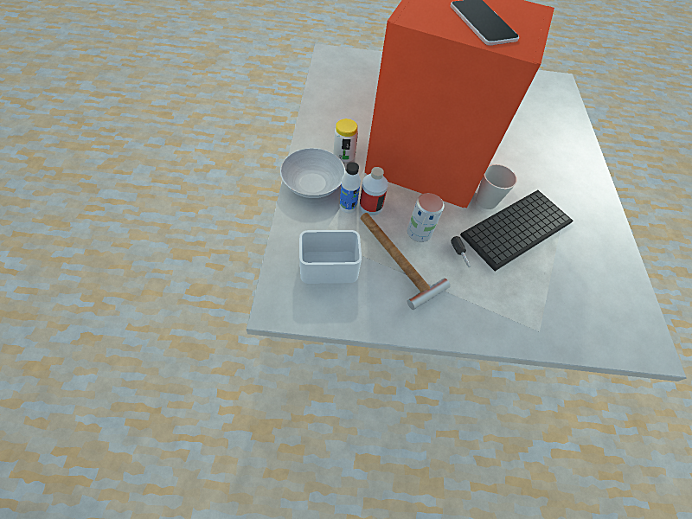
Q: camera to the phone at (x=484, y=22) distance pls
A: 78.4 centimetres.
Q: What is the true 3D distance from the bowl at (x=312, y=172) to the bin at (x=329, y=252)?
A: 27.3 centimetres.
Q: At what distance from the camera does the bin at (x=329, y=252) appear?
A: 97.4 centimetres.
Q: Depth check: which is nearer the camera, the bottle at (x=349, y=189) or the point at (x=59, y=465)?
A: The bottle at (x=349, y=189).
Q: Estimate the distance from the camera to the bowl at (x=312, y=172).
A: 111.2 centimetres.
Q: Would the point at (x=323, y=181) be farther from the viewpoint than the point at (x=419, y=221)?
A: Yes.
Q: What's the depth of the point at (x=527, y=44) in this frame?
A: 76.5 centimetres.
